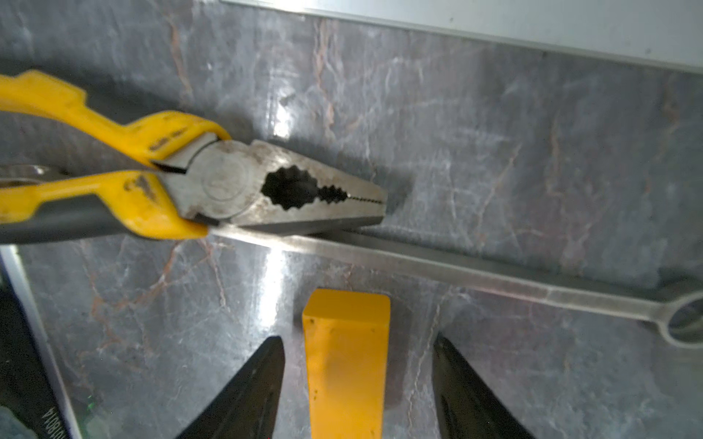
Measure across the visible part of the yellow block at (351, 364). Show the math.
Real span ≈ 2.8 cm
Opposite edges: (307, 364), (386, 364)
Span in the image = 386 - 307 = 79 px
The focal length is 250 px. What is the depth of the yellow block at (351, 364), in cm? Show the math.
Depth = focal length × real span / span in the image = 250 × 2.8 / 79 = 8.9 cm
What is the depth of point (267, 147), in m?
0.067
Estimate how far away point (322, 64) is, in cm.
7.0
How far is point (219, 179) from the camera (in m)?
0.064
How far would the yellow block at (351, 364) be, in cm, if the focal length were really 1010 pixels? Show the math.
Depth = focal length × real span / span in the image = 1010 × 2.8 / 79 = 35.8 cm
